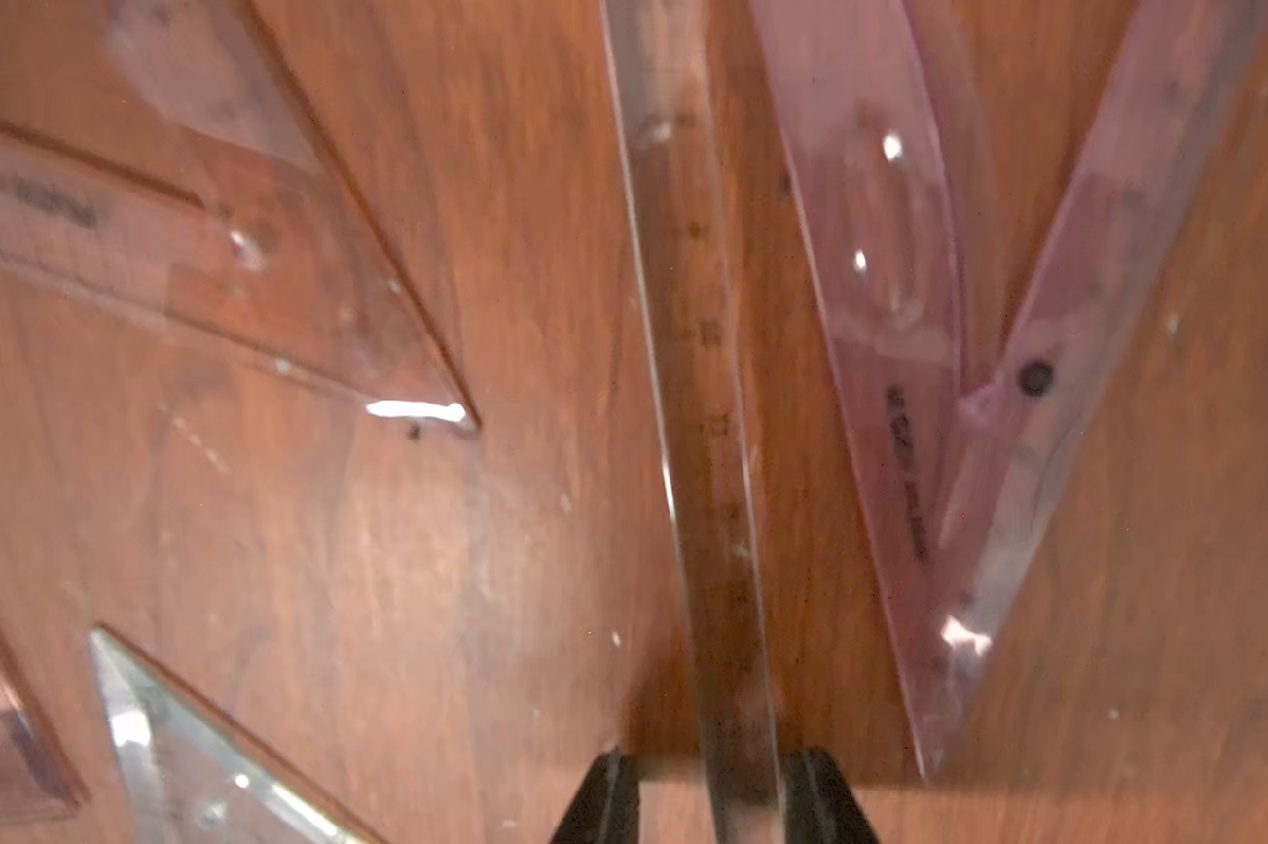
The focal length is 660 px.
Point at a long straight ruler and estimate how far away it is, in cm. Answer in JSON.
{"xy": [680, 186], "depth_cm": 7.3}
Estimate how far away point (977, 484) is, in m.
0.082
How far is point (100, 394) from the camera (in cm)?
8.4
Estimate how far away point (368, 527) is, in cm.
8.7
